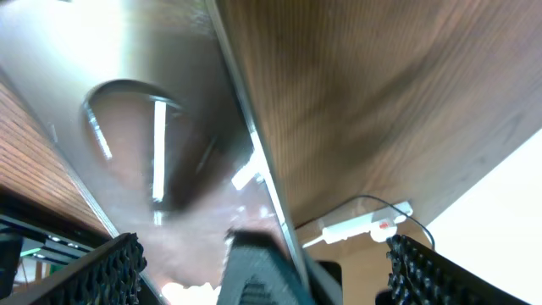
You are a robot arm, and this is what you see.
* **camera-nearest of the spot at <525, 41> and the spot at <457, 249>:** spot at <525, 41>
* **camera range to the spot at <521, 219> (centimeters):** 60.8
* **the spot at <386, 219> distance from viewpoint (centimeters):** 60.3
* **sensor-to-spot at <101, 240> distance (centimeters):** 37.3
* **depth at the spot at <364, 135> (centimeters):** 34.0
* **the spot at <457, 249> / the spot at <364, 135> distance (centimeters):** 78.2
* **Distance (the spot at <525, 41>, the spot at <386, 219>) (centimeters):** 41.8
